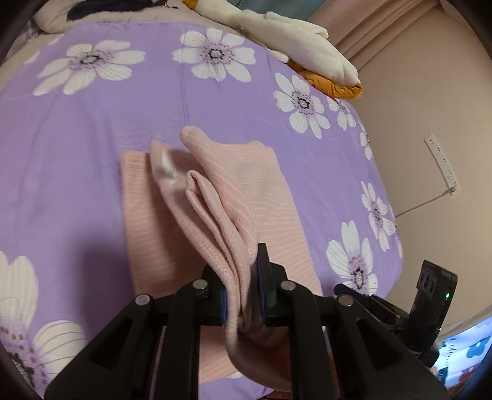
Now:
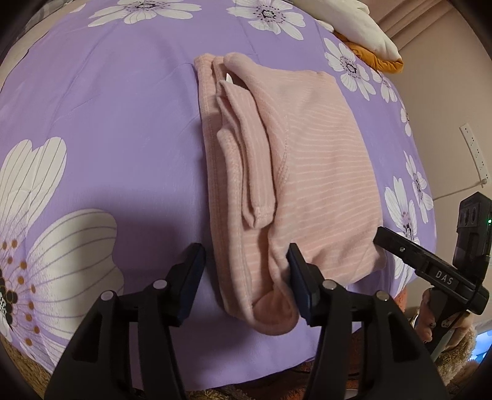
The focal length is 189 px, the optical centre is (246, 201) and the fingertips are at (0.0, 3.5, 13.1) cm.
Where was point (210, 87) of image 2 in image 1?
[132, 198]
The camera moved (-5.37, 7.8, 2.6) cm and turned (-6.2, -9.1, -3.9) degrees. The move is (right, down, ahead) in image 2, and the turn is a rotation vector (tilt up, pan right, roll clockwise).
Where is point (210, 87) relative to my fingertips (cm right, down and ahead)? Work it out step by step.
Match in image 1: (132, 198)
Lens distortion: too large to triangulate
Depth by eye ≈ 14.7 cm
Right of the camera ≈ -3.2 cm
Down from the camera ≈ -10.4 cm
Offset = (right, down, depth) − fingertips = (-3.2, -10.4, 14.7) − (0.0, 3.5, 13.1) = (-3.2, -13.9, 1.6) cm
Would closing now pinch that exact spot? no
